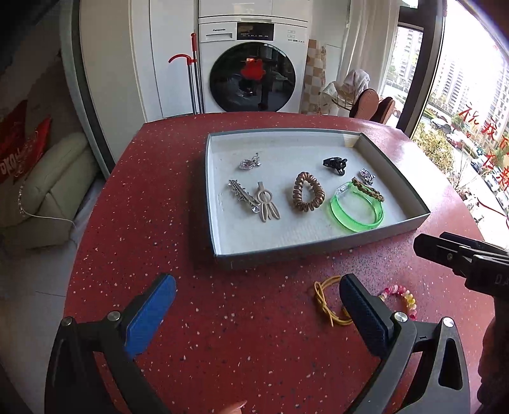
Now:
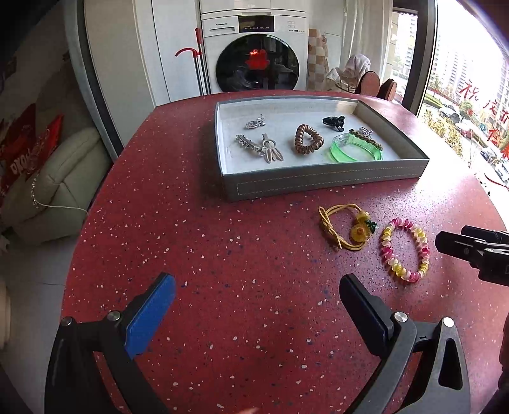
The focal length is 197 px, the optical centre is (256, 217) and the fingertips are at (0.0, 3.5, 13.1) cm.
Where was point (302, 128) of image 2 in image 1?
[302, 177]
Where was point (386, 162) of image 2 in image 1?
[386, 227]
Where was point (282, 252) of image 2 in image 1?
[275, 330]
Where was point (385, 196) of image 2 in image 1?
[381, 258]
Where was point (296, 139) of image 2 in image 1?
[294, 191]
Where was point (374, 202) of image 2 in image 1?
[369, 268]
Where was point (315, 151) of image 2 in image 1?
[315, 209]
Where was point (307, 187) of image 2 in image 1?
[303, 256]
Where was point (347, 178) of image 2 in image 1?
[346, 245]
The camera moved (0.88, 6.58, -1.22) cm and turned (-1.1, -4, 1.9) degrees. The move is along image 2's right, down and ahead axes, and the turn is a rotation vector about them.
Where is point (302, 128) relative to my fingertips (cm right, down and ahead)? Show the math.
Same point in image 1: (302, 177)
Lens distortion: too large to triangulate
Depth by eye ≈ 24.3 cm
Right of the camera ≈ 6.3 cm
Down from the camera ≈ -12.1 cm
Offset = (right, down, depth) − fingertips = (6.3, -12.1, 24.3) − (0.0, 3.5, 13.1) = (6.3, -15.6, 11.2) cm
Would the fingertips close on that exact spot? no
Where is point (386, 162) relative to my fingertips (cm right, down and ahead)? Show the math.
Same point in image 1: (386, 227)
Lens distortion: too large to triangulate
Depth by eye ≈ 18.4 cm
Right of the camera ≈ 14.9 cm
Down from the camera ≈ -6.3 cm
Offset = (right, down, depth) − fingertips = (14.9, -6.3, 18.4) − (0.0, 3.5, 13.1) = (14.9, -9.8, 5.3) cm
Would the fingertips close on that exact spot? no
